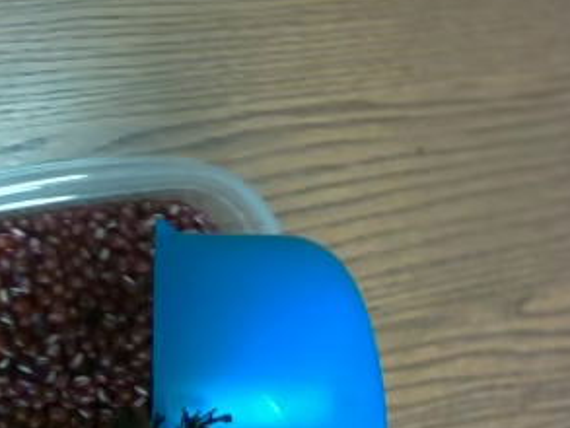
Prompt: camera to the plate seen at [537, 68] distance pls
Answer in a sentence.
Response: This image doesn't seem to have a plate in it.

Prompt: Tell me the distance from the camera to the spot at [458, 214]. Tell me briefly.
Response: Roughly 361 mm from the viewpoint.

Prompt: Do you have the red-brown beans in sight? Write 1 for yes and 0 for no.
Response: 1

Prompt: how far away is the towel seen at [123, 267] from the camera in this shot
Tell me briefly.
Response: I can't spot any towel.

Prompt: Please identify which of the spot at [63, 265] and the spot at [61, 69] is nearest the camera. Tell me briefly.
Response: It looks like the spot at [63, 265] is nearer.

